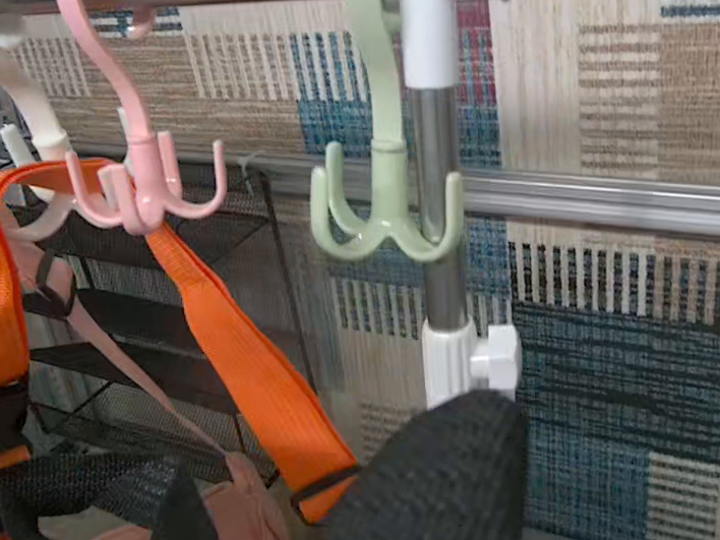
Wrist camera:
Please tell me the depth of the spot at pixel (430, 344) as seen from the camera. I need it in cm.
32.5
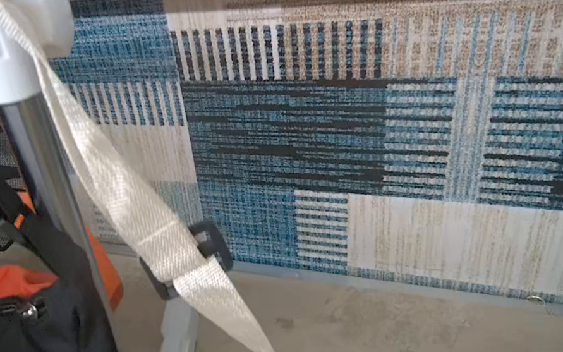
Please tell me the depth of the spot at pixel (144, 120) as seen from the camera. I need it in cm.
57.9
